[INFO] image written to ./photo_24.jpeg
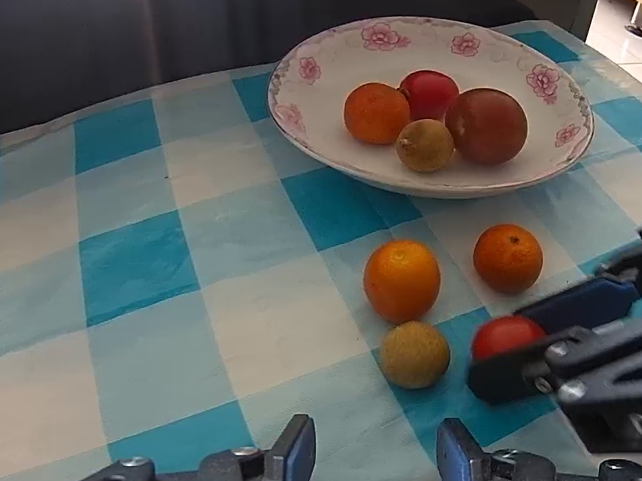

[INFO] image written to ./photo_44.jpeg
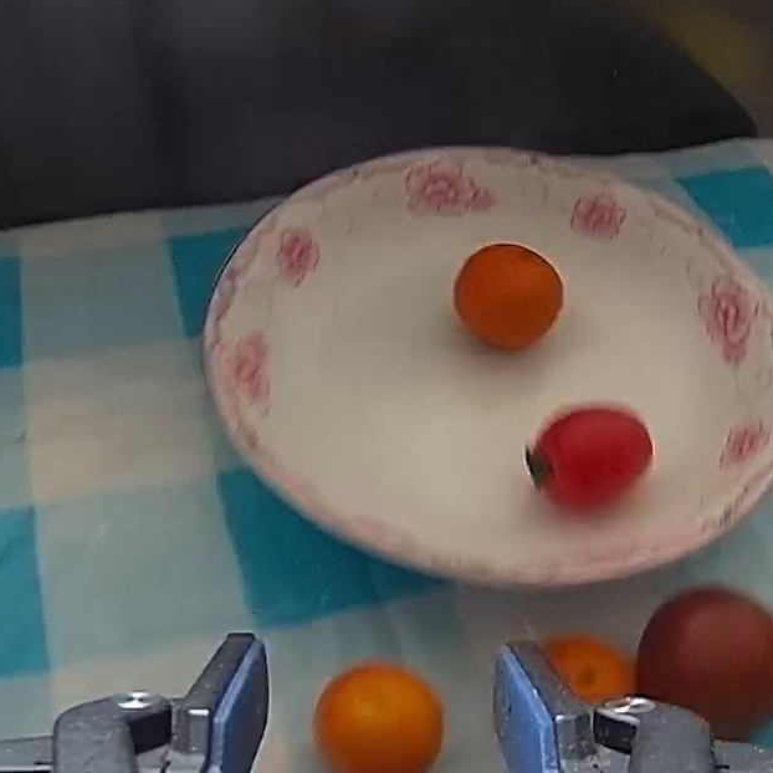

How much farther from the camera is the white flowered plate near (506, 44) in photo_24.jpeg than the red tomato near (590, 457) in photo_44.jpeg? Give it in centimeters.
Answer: 4.6
